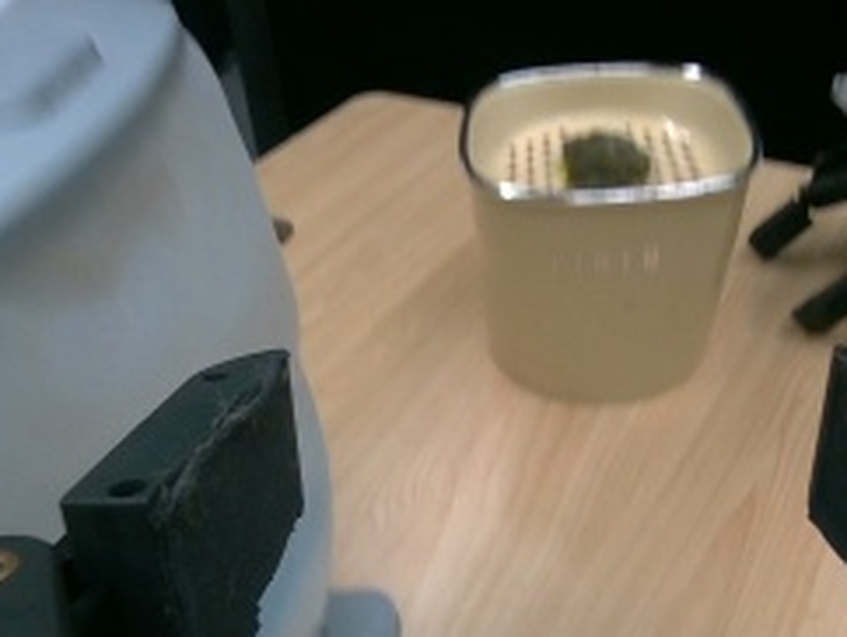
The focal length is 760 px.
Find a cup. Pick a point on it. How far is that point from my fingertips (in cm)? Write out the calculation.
Where the fingertips would meet: at (575, 434), depth ≈ 11.2 cm
Cup: at (607, 148), depth ≈ 39.6 cm
Forward = object depth - fingertip depth = 39.6 - 11.2 = 28.4 cm
Right of the fingertips ≈ 4.2 cm
Down from the fingertips ≈ -14.4 cm
Distance = √(forward² + right² + down²) = √(28.4² + 4.2² + (-14.4)²) = 32.1 cm
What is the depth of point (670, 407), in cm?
41.8
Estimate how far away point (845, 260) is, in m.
0.510
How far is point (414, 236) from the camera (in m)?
0.555
